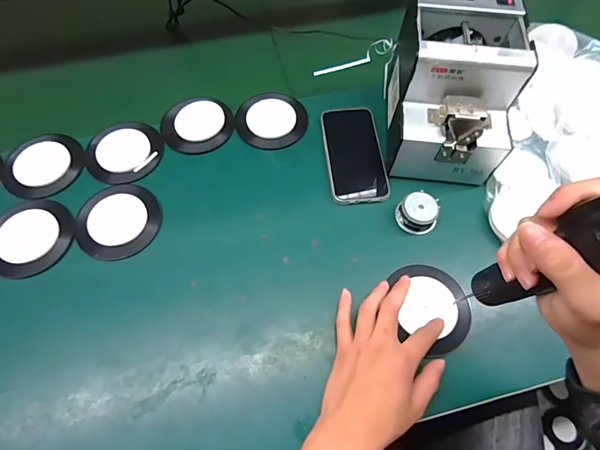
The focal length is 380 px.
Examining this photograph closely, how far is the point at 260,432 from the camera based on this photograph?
0.364 metres

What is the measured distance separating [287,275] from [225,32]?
1.524 feet

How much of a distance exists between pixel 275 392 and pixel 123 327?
180 millimetres

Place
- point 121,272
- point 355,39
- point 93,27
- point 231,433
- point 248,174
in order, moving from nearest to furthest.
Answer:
point 231,433, point 121,272, point 248,174, point 355,39, point 93,27

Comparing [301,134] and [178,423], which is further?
[301,134]

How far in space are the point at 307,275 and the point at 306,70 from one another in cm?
35.0

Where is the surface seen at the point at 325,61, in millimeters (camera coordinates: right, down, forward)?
(41, -263, 605)

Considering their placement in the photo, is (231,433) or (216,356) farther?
(216,356)

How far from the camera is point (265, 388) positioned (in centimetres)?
38.3

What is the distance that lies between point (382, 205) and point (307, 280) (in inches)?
5.41

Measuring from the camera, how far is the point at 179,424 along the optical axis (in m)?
0.367

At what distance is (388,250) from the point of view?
1.515ft

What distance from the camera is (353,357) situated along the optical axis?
368 mm

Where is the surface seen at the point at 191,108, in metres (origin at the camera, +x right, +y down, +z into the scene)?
(-0.151, -0.163, 0.523)

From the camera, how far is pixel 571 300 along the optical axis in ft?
0.744

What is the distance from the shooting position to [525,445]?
0.482 meters

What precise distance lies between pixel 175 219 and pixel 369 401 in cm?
30.2

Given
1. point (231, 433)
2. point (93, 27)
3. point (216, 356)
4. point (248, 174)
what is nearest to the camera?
point (231, 433)

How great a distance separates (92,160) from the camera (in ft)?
1.626

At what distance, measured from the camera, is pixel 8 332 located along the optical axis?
0.406m

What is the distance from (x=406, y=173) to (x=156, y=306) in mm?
346

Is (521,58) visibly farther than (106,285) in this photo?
No

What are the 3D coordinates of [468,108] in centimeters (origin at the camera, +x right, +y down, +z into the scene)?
(18.6, -12.9, 41.4)
